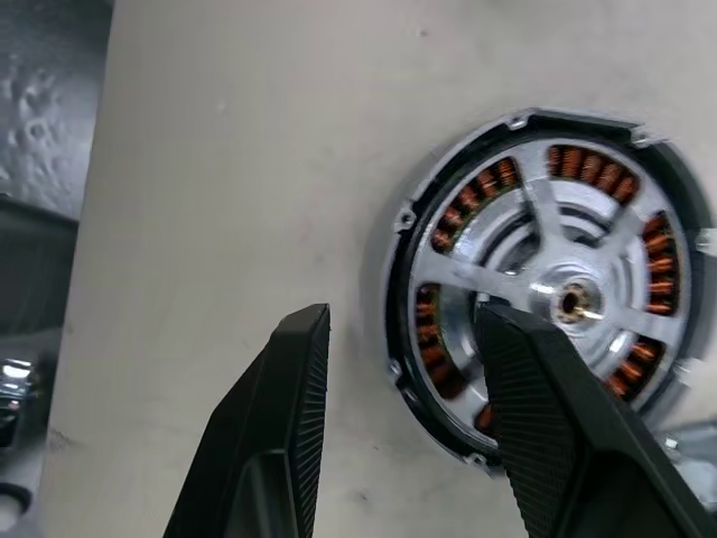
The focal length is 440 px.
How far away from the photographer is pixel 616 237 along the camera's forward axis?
4.96 inches

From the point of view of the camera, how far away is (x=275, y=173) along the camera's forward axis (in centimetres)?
12.3

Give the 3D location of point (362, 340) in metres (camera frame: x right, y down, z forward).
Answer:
(0.001, 0.019, 0.127)

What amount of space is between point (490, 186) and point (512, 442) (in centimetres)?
7.0

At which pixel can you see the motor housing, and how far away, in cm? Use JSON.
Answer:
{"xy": [539, 303], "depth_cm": 11.9}

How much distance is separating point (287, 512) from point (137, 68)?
11.2 cm

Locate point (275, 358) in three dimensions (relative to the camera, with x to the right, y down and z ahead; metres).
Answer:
(-0.014, 0.014, 0.074)

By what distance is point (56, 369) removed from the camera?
11.5 cm

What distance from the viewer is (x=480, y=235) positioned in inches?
4.84

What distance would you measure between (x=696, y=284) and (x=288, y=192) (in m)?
0.124

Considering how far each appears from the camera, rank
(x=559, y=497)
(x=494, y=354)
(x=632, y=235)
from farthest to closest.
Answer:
1. (x=632, y=235)
2. (x=494, y=354)
3. (x=559, y=497)

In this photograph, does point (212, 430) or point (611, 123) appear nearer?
point (212, 430)

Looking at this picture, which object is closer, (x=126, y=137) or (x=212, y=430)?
(x=212, y=430)

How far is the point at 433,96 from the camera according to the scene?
0.128 m

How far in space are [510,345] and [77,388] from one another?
0.364 ft

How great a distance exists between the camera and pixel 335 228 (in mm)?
126

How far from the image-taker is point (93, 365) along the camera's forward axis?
11.8 centimetres

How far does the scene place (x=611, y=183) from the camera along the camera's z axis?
0.419 feet
